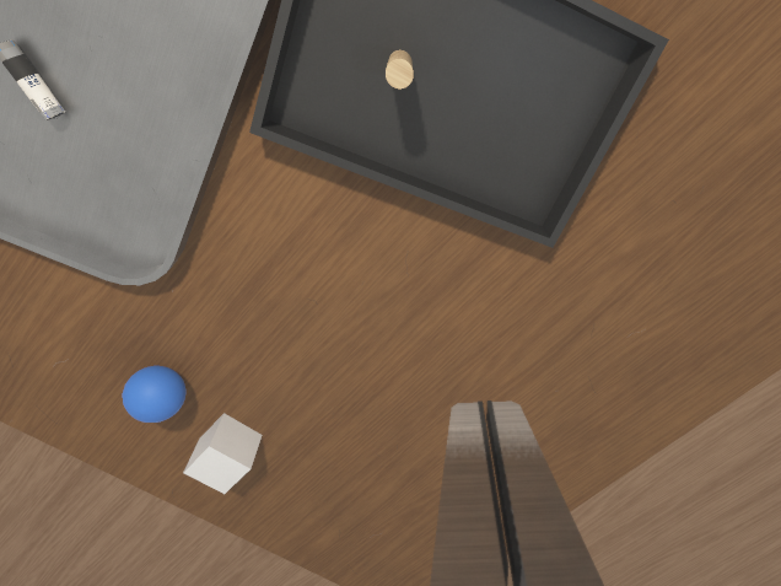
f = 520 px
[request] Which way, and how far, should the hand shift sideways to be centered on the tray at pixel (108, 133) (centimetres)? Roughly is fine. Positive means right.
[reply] -24
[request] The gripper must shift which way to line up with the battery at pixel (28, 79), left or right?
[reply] left
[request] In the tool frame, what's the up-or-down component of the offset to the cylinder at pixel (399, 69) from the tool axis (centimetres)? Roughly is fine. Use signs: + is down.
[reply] -3
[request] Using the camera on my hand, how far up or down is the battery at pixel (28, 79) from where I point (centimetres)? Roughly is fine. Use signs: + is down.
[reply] -2
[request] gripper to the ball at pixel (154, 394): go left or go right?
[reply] left
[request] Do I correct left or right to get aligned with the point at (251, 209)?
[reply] left
